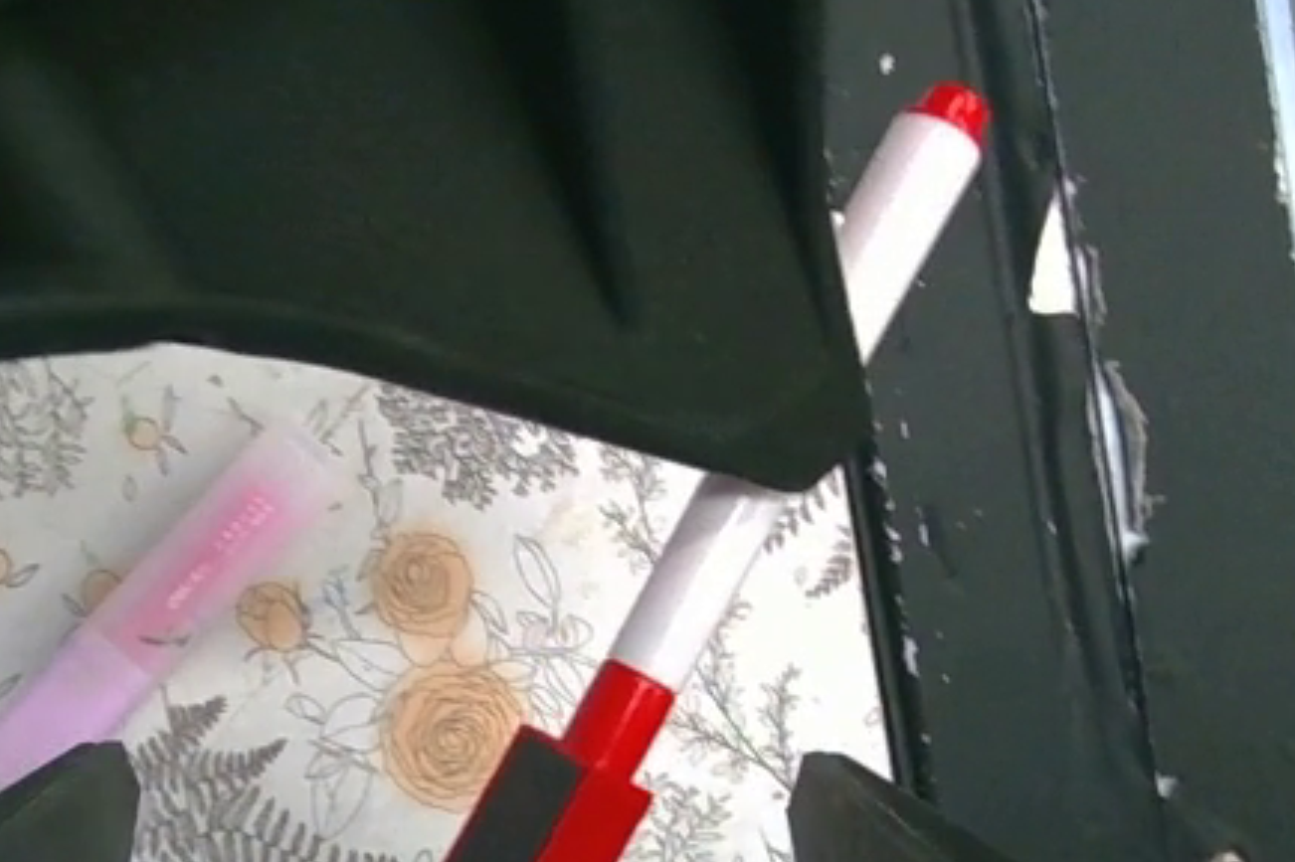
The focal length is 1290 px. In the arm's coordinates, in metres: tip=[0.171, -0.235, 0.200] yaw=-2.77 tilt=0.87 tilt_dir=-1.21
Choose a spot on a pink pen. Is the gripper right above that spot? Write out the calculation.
Pink pen: pixel (273, 493)
Going straight down, the gripper lands at: (467, 774)
Error right in the picture ≈ -0.049 m
Error up in the picture ≈ 0.048 m
Picture right, in the arm's axes = (cos(yaw), sin(yaw)) = (cos(-2.77), sin(-2.77)) = (-0.932, -0.363)
Picture up, in the arm's axes = (-sin(yaw), cos(yaw)) = (0.363, -0.932)
Move = error right × picture right + error up × picture up = -0.049 × (-0.932, -0.363) + 0.048 × (0.363, -0.932) = (0.063, -0.027) m
Goal = tip + move = (0.171, -0.235) + (0.063, -0.027) = (0.234, -0.262) m
Length of the move = √(0.063² + (-0.027)²) = 0.069 m
Lined up (within 0.02 m)? 0.069 ≥ 0.02, so no
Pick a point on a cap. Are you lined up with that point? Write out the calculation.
Cap: pixel (88, 690)
Going straight down, the gripper lands at: (467, 774)
Error right in the picture ≈ -0.095 m
Error up in the picture ≈ -0.003 m
Picture right, in the arm's axes = (cos(yaw), sin(yaw)) = (cos(-2.77), sin(-2.77)) = (-0.932, -0.363)
Picture up, in the arm's axes = (-sin(yaw), cos(yaw)) = (0.363, -0.932)
Move = error right × picture right + error up × picture up = -0.095 × (-0.932, -0.363) + (-0.003) × (0.363, -0.932) = (0.087, 0.037) m
Goal = tip + move = (0.171, -0.235) + (0.087, 0.037) = (0.258, -0.198) m
Length of the move = √(0.087² + 0.037²) = 0.095 m
Lined up (within 0.02 m)? 0.095 ≥ 0.02, so no
